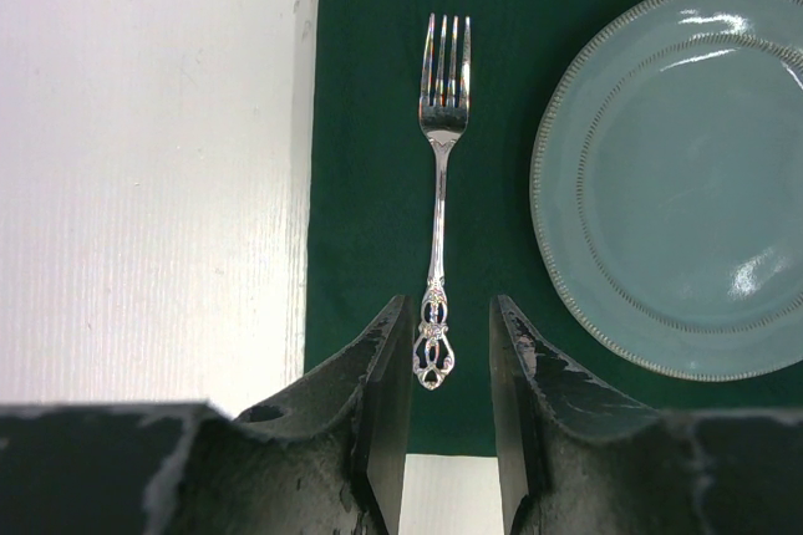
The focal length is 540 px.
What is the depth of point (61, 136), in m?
0.288
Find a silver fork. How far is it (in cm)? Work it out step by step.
Pixel: (443, 102)
Opposite edges: (436, 387), (446, 17)
Size in the image = √((446 − 436)² + (387 − 17)²) = 370 px
Real size ≈ 20.8 cm
Distance from the camera = focal length × real size / size in the image = 540 × 20.8 / 370 = 30.4 cm
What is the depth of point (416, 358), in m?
0.308
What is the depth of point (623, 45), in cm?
28.7
